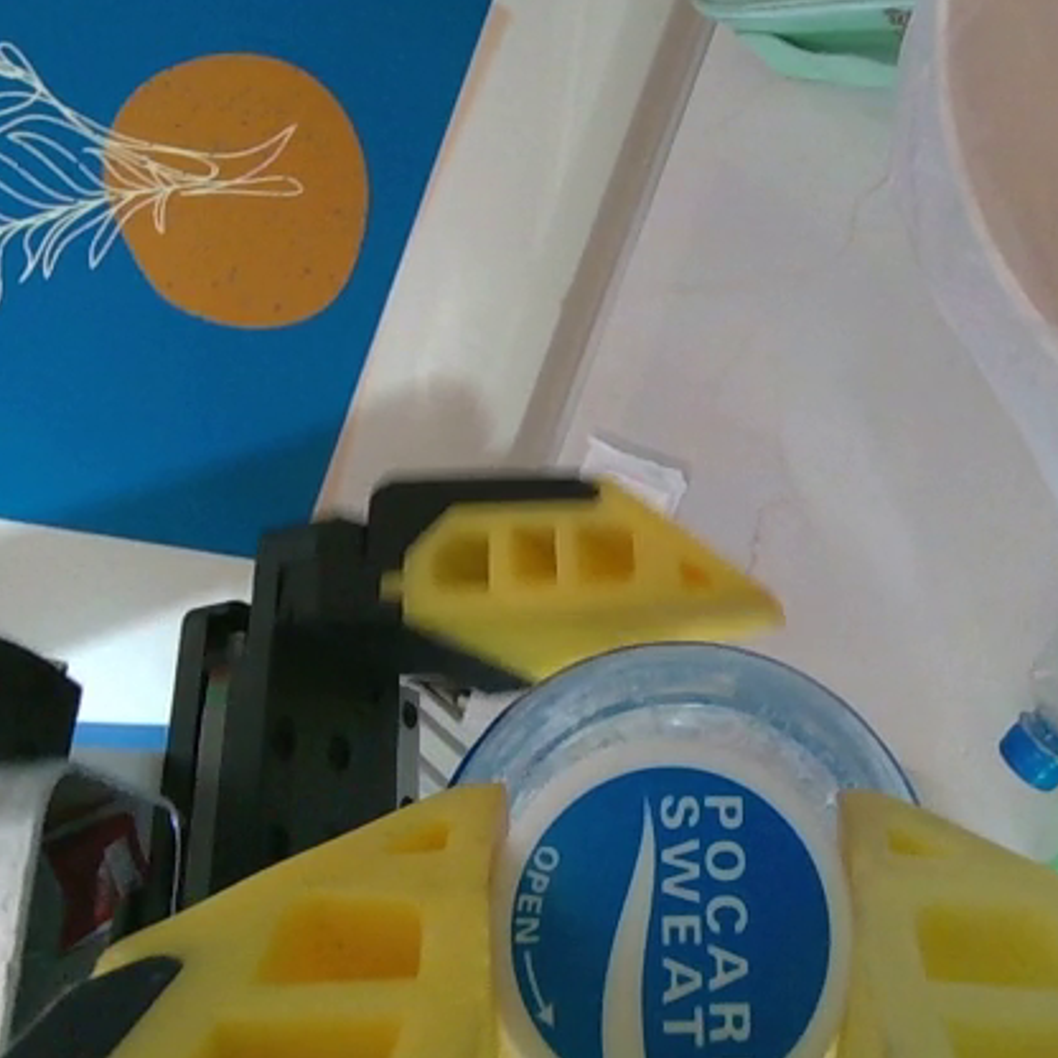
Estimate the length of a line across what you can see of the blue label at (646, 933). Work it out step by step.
Physical size ≈ 2.2 cm
Opposite edges: (512, 933), (830, 933)
Apparent size = 830 − 512 = 318 px
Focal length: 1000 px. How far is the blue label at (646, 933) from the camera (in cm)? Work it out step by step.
Distance = focal length × physical size / apparent size = 1000 × 2.2 / 318 = 6.9 cm
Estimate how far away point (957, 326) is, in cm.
19.6
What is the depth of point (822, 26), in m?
0.532
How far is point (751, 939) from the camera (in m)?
0.069
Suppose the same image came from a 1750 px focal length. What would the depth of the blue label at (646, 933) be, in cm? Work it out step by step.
Distance = focal length × physical size / apparent size = 1750 × 2.2 / 318 = 12.1 cm
